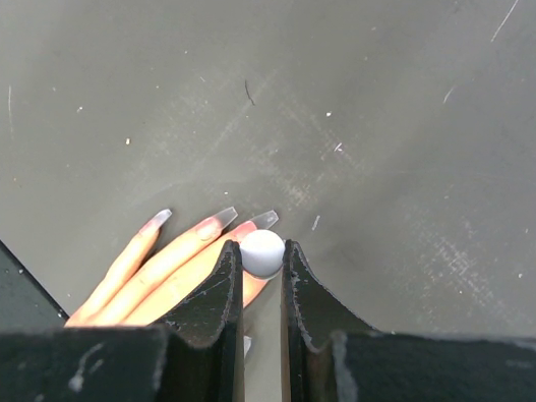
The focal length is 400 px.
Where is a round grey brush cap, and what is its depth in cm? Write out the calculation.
Location: (262, 247)
Edge pixels: (262, 230), (262, 278)
Size in pixels = 278 - 230 = 48 px
Actual size ≈ 1.6 cm
Distance = focal length · actual size / size in pixels = 400 · 1.6 / 48 = 13.3 cm
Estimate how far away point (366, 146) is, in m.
0.190
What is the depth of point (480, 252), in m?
0.181
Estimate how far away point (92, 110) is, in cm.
22.5
